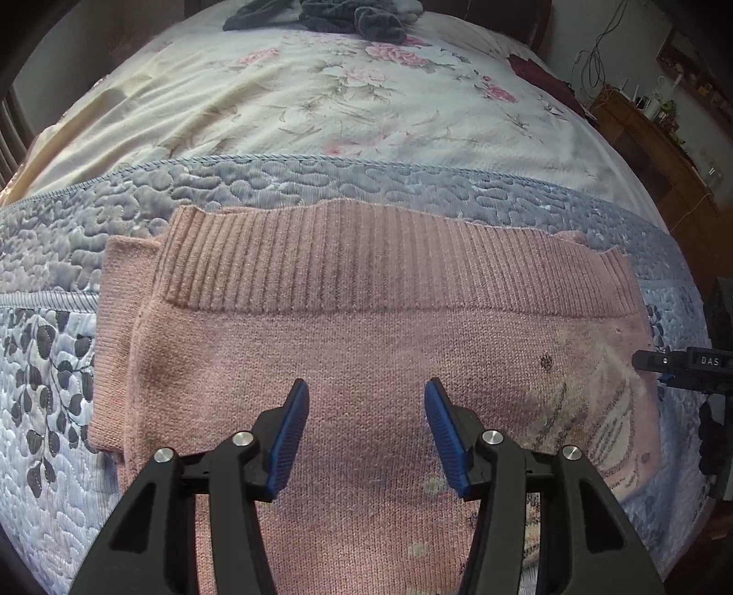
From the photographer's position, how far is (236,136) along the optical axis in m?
0.24

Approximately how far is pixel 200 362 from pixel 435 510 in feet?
0.54

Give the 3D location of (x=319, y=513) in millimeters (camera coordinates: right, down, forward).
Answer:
(-26, 111, 125)

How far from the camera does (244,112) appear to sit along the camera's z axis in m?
0.26

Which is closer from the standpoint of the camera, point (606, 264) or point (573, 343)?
point (573, 343)

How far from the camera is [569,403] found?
157 mm

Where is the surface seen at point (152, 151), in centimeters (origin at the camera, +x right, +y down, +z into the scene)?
(-23.3, -17.4, 20.2)

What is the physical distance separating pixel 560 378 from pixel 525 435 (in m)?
0.05

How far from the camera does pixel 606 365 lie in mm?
187

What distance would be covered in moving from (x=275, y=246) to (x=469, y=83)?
1.881ft

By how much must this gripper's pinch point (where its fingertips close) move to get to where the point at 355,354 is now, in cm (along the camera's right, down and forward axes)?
(-0.6, -1.0, 2.5)

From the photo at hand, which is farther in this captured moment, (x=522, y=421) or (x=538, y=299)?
(x=538, y=299)

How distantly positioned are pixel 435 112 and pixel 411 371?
15.35 inches

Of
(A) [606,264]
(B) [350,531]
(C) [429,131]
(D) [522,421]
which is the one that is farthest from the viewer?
(C) [429,131]

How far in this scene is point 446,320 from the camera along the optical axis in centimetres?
16.6

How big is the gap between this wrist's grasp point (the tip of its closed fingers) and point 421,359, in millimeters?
42

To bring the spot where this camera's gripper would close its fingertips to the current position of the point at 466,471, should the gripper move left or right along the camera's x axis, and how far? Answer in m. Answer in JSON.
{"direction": "right", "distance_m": 0.028}

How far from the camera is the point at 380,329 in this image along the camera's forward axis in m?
0.16

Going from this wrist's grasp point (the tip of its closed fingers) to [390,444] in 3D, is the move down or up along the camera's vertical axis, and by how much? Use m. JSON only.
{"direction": "down", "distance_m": 0.037}

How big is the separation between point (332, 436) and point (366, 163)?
25.4cm

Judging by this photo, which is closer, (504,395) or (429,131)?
(504,395)

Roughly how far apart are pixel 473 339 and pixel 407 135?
27.3 centimetres

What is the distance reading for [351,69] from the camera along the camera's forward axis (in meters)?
0.36

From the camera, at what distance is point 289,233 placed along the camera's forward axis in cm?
17.4

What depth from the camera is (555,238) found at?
20.7cm

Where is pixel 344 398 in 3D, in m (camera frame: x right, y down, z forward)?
(-0.012, 0.047, 0.146)

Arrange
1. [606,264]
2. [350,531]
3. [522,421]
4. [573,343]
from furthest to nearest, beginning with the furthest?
[606,264] > [573,343] > [522,421] > [350,531]
